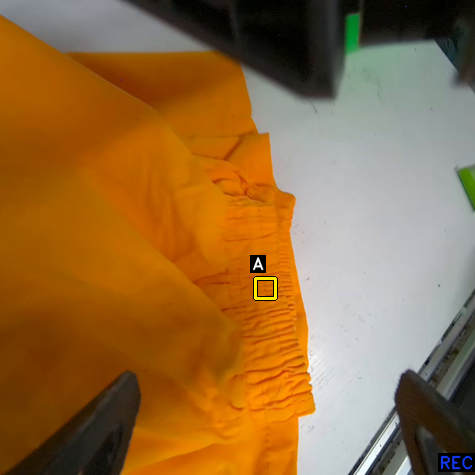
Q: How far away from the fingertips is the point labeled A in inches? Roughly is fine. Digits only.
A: 3
